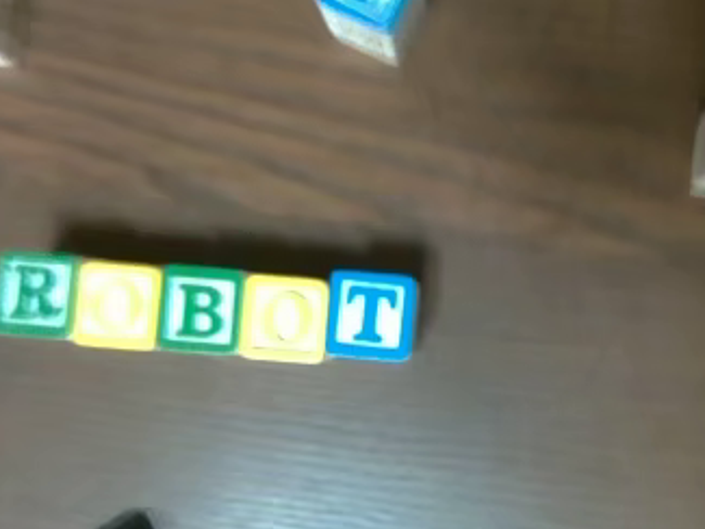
(1) what depth is point <380, 525> at
[a] 16 centimetres [b] 10 centimetres [c] 28 centimetres
Solution: [c]
(2) How far is point <367, 400> from where the picture was taken?
[a] 12 centimetres [b] 19 centimetres [c] 28 centimetres [d] 8 centimetres
Solution: [c]
(3) Point <48, 371> closer than point <671, 449>?
[a] No [b] Yes
Solution: [a]
(4) From point <476, 94>, how far is point <85, 235>?
[a] 6 centimetres [b] 10 centimetres [c] 17 centimetres [d] 29 centimetres
Solution: [c]
(5) Give the 3D distance separating point <671, 449> and point <48, 371>.
[a] 45 centimetres [b] 25 centimetres
Solution: [b]
